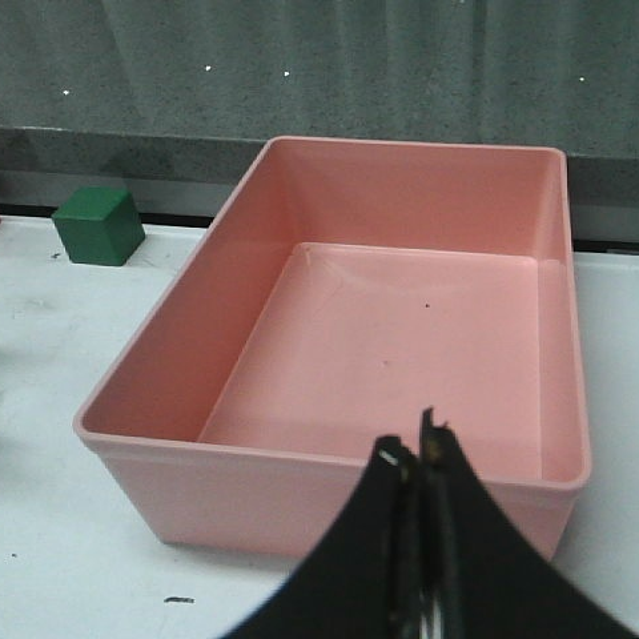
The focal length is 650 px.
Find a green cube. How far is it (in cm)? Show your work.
Pixel: (99, 226)
Edge pixels: (85, 188), (112, 265)
Size in the image = √((112 − 85)² + (265 − 188)²) = 82 px
Physical size ≈ 7.2 cm
Depth = focal length × physical size ÷ size in the image = 650 × 7.2 ÷ 82 = 57.1 cm
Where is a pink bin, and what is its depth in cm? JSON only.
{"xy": [372, 282], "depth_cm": 55.1}
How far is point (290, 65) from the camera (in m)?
0.684
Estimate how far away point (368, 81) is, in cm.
65.1
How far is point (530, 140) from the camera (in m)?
0.551
